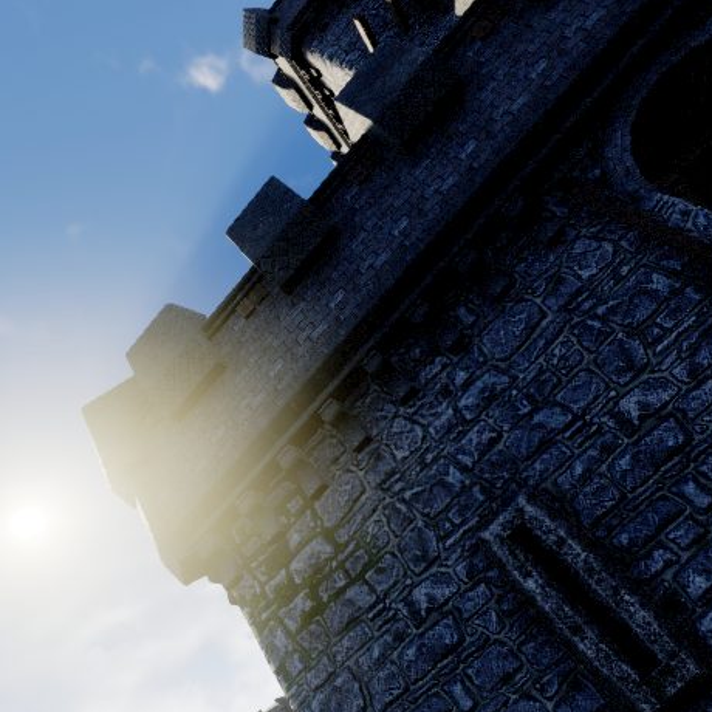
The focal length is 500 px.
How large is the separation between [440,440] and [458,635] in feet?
8.07

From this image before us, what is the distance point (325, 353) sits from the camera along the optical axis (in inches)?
302

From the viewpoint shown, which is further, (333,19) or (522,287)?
(333,19)

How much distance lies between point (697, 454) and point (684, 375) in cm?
92

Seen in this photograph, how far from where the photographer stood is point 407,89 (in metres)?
8.24

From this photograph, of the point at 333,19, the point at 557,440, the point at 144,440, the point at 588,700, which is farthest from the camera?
the point at 333,19

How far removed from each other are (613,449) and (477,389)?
72.9 inches

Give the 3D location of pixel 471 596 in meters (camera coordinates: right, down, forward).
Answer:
(1.42, 2.99, 5.89)

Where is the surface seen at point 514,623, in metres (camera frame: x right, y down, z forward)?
(1.86, 3.14, 5.56)

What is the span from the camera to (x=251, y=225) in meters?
8.91

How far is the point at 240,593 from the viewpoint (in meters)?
7.61

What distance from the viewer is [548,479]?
5.97 m

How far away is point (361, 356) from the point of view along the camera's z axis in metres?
7.49

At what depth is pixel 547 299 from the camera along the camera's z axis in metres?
6.83

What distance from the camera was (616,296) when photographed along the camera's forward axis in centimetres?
639

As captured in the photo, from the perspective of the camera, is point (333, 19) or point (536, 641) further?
point (333, 19)

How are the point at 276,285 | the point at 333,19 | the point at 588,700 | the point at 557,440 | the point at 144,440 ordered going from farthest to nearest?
the point at 333,19, the point at 144,440, the point at 276,285, the point at 557,440, the point at 588,700

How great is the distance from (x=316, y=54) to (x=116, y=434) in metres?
17.0

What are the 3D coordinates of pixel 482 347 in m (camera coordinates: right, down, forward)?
(1.78, -0.09, 7.03)

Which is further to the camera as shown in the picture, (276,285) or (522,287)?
(276,285)

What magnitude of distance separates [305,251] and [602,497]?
5.68 m

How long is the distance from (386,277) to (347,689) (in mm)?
5801

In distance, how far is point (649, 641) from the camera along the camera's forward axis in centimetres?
473
